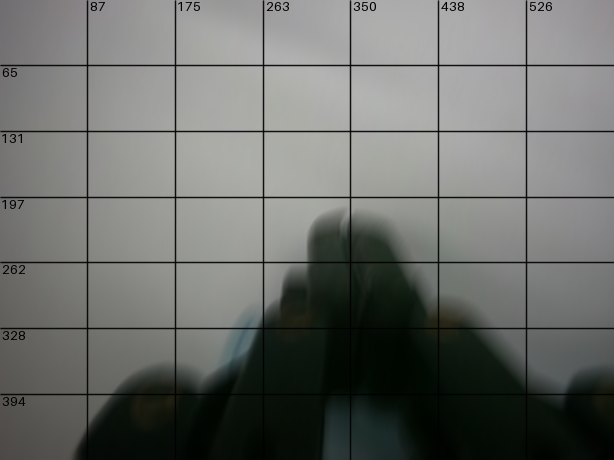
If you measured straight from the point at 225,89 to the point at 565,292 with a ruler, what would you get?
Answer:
Around 11.6 cm, point to point.
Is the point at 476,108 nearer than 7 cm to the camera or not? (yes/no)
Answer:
No.
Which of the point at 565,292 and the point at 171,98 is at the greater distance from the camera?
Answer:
Looks like the point at 171,98.
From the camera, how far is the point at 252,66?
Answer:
The camera is 13.4 cm from the point at 252,66.
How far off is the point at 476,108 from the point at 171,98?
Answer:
Somewhere around 9.5 cm.
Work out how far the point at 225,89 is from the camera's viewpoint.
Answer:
13.4 cm.
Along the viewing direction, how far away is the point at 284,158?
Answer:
Roughly 12.7 cm from the viewpoint.
